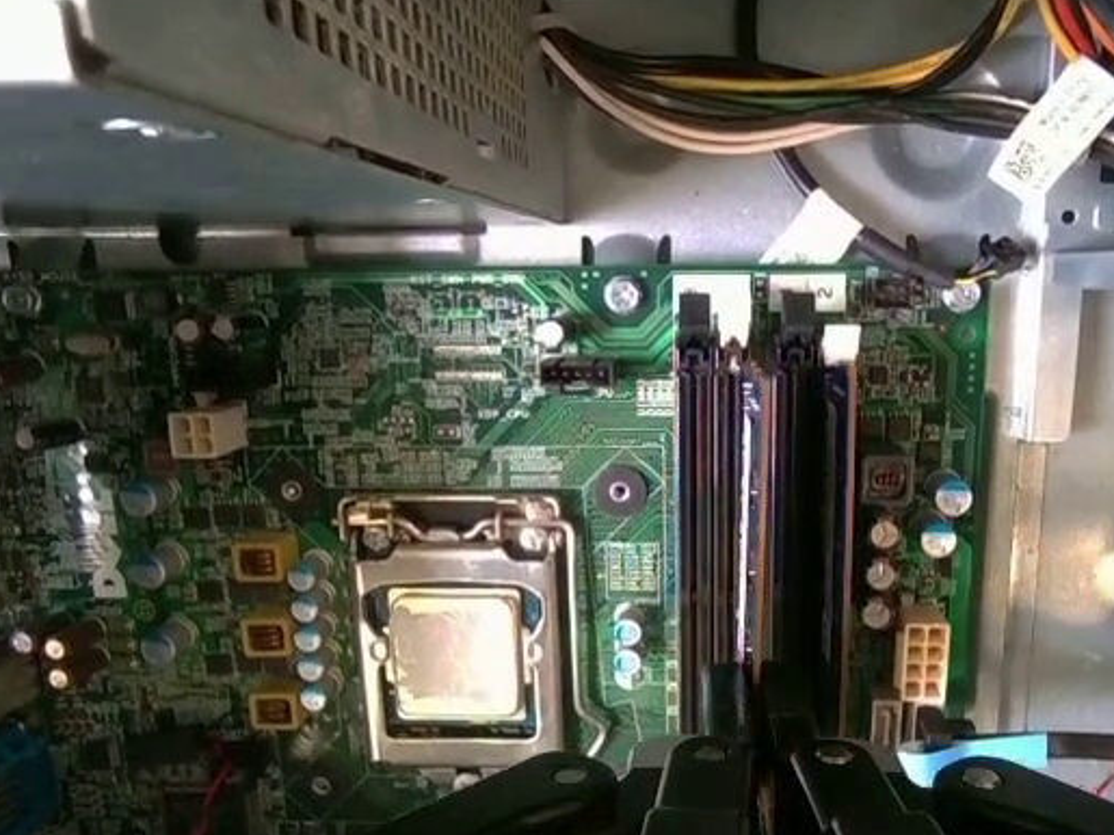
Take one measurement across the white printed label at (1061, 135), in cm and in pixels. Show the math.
Actual size ≈ 1.2 cm
Edge pixels: (1032, 110), (1081, 153)
Size in pixels = sqrt((1081 - 1032)^2 + (153 - 110)^2) = 65 px
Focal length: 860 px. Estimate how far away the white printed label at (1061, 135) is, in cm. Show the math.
Distance = focal length * actual size / size in pixels = 860 * 1.2 / 65 = 15.9 cm
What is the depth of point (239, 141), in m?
0.061
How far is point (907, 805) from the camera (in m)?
0.103
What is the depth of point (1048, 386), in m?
0.190
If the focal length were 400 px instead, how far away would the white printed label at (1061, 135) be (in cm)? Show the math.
Distance = focal length * actual size / size in pixels = 400 * 1.2 / 65 = 7.4 cm
